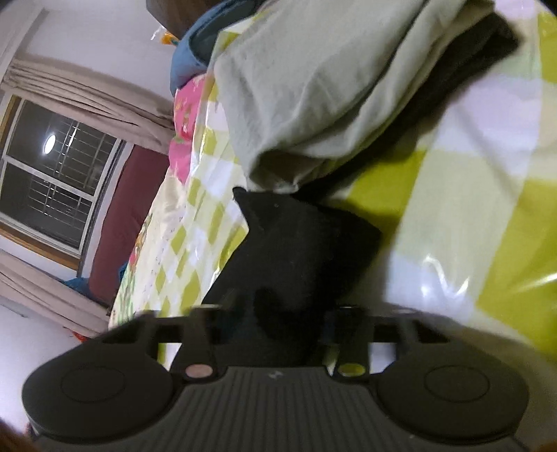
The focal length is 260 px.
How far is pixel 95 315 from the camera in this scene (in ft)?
6.653

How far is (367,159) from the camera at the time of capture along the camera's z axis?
0.454 ft

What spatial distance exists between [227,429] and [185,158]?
2.185ft

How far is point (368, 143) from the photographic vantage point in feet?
0.381

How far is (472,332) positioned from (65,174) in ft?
9.305

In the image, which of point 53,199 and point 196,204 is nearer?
point 196,204

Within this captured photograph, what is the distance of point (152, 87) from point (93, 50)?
739 millimetres

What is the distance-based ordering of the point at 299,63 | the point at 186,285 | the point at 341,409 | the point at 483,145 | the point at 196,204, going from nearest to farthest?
the point at 341,409 < the point at 483,145 < the point at 299,63 < the point at 186,285 < the point at 196,204

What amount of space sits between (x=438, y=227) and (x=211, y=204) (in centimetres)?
30.7

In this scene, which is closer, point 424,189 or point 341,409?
point 341,409

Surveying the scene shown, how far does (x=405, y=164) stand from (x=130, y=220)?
90.80 inches

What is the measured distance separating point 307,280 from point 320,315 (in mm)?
17

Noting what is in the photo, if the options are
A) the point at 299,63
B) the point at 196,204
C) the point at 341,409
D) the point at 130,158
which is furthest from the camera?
the point at 130,158

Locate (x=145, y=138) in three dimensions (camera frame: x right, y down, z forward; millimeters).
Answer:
(-1039, -763, 1803)

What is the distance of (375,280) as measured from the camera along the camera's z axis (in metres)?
0.115

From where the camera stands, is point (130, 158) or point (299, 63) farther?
point (130, 158)

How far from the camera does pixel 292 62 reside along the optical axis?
136 millimetres

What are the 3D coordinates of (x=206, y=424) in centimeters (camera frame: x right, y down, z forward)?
(-1.4, 3.8, 4.0)

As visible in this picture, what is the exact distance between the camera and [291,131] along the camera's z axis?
11.4cm

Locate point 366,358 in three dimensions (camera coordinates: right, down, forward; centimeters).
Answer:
(2.4, 3.3, 6.1)

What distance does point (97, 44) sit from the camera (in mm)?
1395

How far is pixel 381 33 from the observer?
8.4cm
